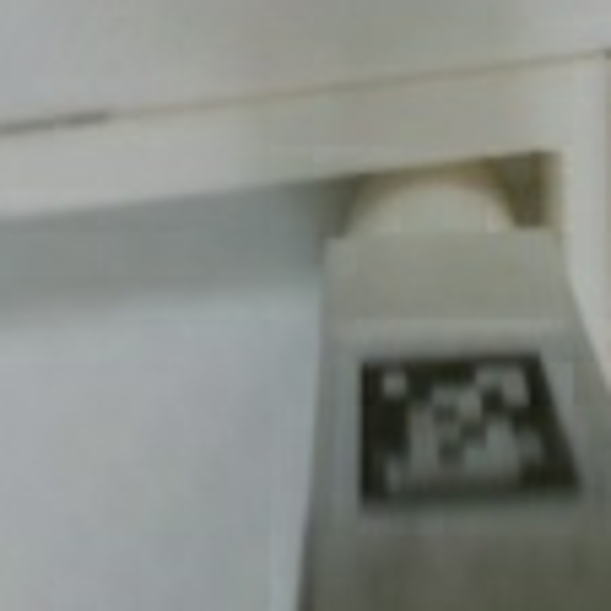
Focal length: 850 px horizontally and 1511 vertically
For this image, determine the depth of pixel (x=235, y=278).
14.8 cm

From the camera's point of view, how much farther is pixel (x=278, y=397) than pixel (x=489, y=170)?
3.0 cm

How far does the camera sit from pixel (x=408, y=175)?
12.2 cm

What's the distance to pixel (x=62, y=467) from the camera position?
15.6 cm

